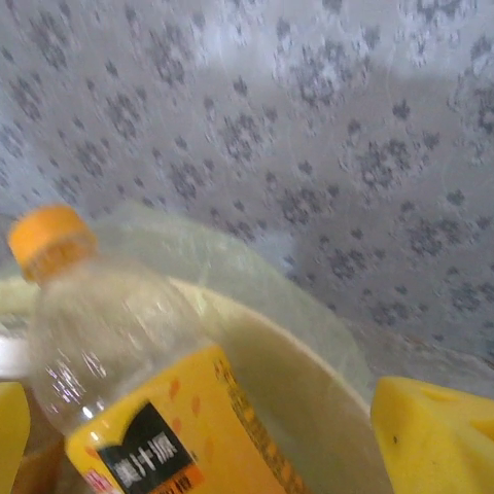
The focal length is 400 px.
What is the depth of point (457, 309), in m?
0.395
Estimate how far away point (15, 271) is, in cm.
18.4
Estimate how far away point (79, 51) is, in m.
0.344
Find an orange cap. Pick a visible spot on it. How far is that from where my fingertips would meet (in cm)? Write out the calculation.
Where the fingertips would meet: pixel (200, 399), depth ≈ 9.3 cm
Orange cap: pixel (54, 223), depth ≈ 15.4 cm
Ahead = object depth - fingertip depth = 15.4 - 9.3 = 6.1 cm
Right of the fingertips ≈ -5.6 cm
Down from the fingertips ≈ -4.5 cm
Straight-line distance = sqrt(ahead^2 + right^2 + down^2) = sqrt(6.1^2 + (-5.6)^2 + (-4.5)^2) = 9.4 cm
